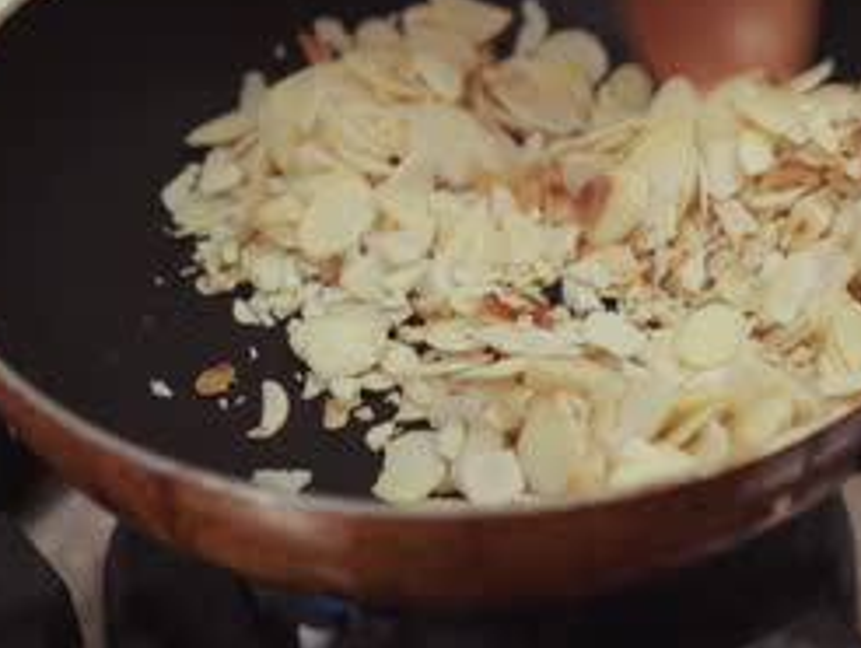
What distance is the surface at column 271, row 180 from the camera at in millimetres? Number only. 625
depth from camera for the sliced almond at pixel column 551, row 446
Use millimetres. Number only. 547
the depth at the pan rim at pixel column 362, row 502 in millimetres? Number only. 485
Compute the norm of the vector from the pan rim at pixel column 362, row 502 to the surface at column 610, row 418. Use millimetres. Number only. 79
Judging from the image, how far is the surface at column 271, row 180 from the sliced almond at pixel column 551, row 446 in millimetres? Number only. 109
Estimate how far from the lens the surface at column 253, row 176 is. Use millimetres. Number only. 626
